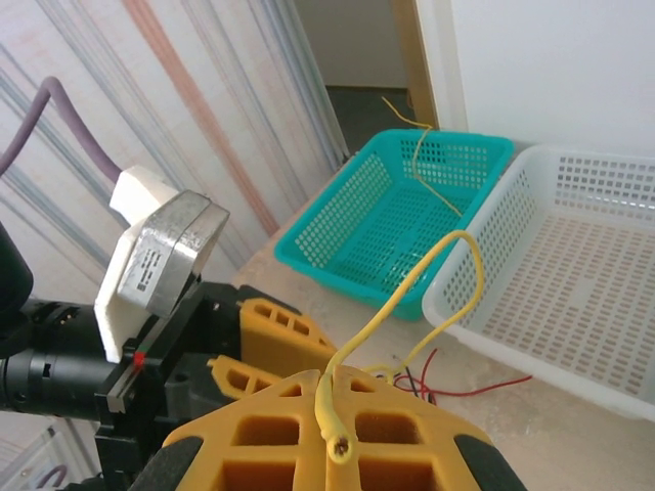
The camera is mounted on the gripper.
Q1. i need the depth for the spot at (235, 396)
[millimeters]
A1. ~164 millimeters

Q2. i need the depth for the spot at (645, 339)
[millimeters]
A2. ~455 millimeters

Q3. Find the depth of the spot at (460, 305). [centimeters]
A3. ~51.6 centimeters

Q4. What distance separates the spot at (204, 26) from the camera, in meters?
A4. ~0.693 meters

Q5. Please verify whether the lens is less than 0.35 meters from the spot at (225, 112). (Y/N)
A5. N

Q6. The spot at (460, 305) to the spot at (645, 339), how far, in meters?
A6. ~0.203 meters

